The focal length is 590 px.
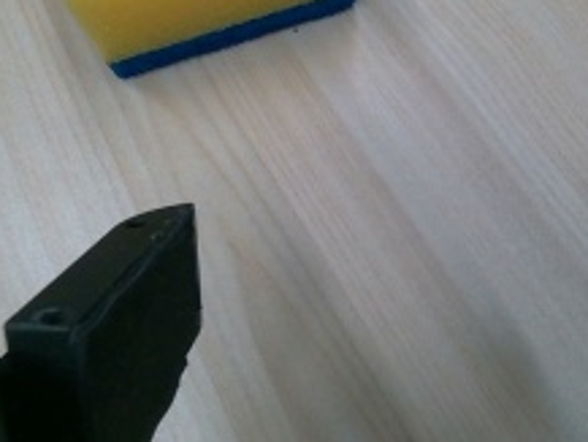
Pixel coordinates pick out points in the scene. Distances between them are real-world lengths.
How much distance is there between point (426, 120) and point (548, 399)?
72 millimetres

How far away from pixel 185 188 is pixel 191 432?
57 millimetres

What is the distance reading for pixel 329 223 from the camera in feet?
0.47

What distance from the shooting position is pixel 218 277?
142mm

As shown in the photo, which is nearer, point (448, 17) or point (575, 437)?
point (575, 437)

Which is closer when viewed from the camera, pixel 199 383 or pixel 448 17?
pixel 199 383

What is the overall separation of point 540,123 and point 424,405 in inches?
2.97

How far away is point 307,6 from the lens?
0.513 feet

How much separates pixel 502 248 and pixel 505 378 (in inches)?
1.16

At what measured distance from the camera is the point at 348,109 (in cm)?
15.2

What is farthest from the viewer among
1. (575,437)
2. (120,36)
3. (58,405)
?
(120,36)

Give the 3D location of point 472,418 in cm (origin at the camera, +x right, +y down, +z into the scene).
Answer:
(3.8, 4.2, 12.4)

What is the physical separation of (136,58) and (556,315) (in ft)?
0.40

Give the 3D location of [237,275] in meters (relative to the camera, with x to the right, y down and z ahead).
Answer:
(-0.013, 0.013, 0.142)

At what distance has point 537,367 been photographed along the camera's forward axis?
12.5 cm

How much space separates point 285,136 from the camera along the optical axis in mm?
152

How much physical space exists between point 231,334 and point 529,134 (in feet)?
0.29

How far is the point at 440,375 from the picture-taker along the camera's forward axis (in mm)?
128

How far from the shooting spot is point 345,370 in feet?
0.43

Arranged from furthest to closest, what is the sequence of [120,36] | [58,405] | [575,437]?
[120,36]
[575,437]
[58,405]

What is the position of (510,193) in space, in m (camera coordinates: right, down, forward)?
(0.053, -0.007, 0.139)

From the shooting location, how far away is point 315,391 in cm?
13.1

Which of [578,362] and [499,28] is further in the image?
[499,28]
